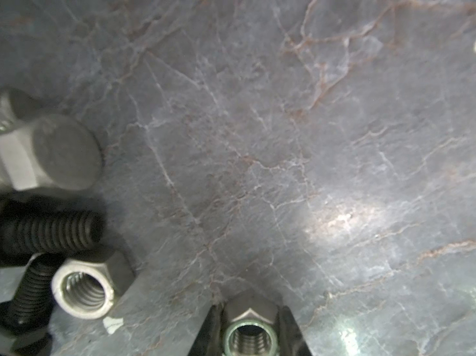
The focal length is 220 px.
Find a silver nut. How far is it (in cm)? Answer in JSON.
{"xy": [77, 284], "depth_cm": 8.6}
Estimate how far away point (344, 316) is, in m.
0.098
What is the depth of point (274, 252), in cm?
9.0
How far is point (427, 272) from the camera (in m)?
0.093
